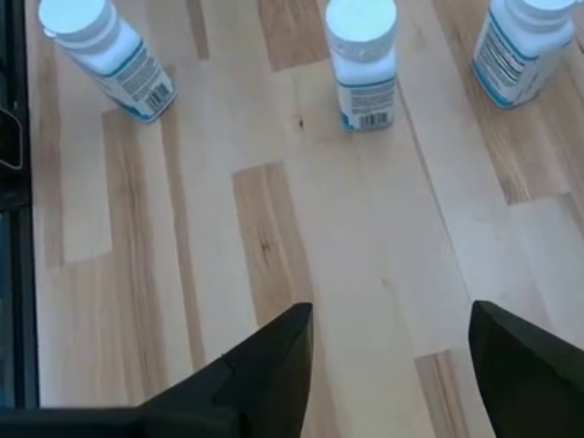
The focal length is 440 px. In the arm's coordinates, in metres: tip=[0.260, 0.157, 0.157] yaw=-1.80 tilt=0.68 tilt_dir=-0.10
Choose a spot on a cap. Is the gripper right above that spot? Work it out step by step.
Cap: pixel (371, 25)
Where the gripper would land: (400, 364)
Error right in the image ≈ -0.008 m
Error up in the image ≈ 0.172 m
Image right, in the arm's axes = (cos(yaw), sin(yaw)) = (cos(-1.80), sin(-1.80)) = (-0.227, -0.974)
Image up, in the arm's axes = (-sin(yaw), cos(yaw)) = (0.974, -0.227)
Move = error right × image right + error up × image up = -0.008 × (-0.227, -0.974) + 0.172 × (0.974, -0.227) = (0.169, -0.031) m
New position = tip + move = (0.260, 0.157) + (0.169, -0.031) = (0.429, 0.126) m
Length of the move = √(0.169² + (-0.031)²) = 0.172 m
Lined up (within 0.02 m)? 0.172 ≥ 0.02, so no
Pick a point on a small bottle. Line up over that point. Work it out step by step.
Small bottle: pixel (86, 27)
Where the gripper would land: (400, 364)
Error right in the image ≈ -0.167 m
Error up in the image ≈ 0.177 m
Image right, in the arm's axes = (cos(yaw), sin(yaw)) = (cos(-1.80), sin(-1.80)) = (-0.227, -0.974)
Image up, in the arm's axes = (-sin(yaw), cos(yaw)) = (0.974, -0.227)
Move = error right × image right + error up × image up = -0.167 × (-0.227, -0.974) + 0.177 × (0.974, -0.227) = (0.210, 0.122) m
New position = tip + move = (0.260, 0.157) + (0.210, 0.122) = (0.470, 0.279) m
Length of the move = √(0.210² + 0.122²) = 0.243 m
Lined up before the move (within 0.02 m)? 0.243 ≥ 0.02, so no
